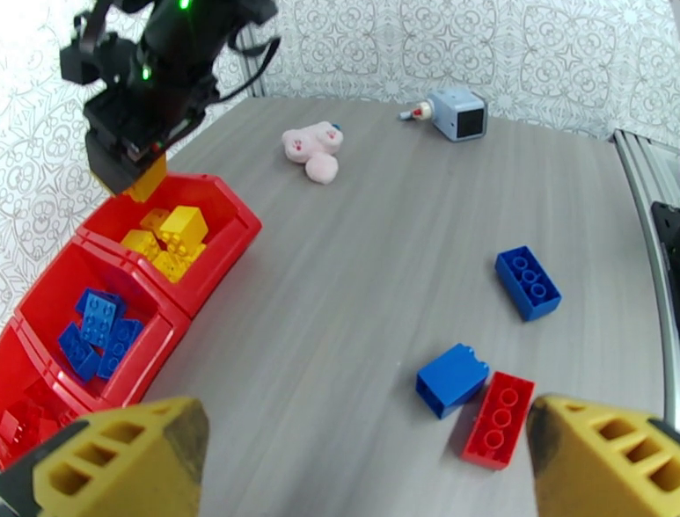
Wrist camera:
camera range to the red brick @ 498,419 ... 21.0 centimeters
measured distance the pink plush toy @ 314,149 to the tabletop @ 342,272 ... 18.0 centimeters
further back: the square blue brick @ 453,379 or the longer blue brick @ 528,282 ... the longer blue brick
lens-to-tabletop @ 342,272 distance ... 33.8 centimeters
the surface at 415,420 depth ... 23.5 centimeters
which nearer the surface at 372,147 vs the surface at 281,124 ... the surface at 372,147
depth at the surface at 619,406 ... 20.1 centimeters
